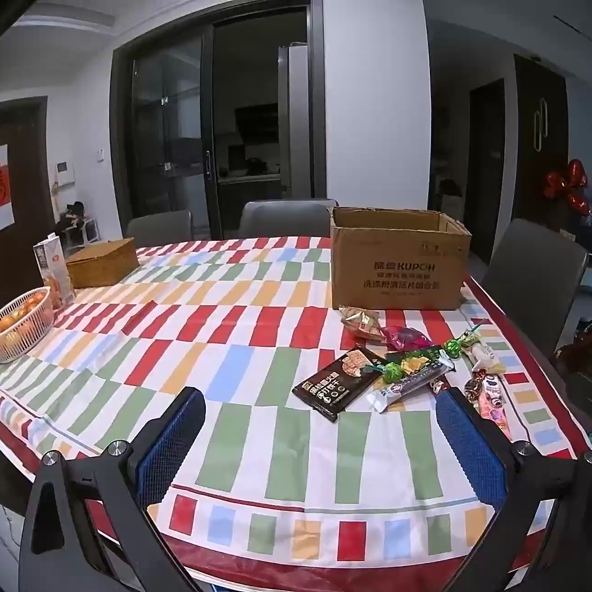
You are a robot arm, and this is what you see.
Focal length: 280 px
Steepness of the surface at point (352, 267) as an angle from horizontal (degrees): 87
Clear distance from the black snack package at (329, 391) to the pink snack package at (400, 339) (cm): 2
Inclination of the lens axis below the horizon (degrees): 28
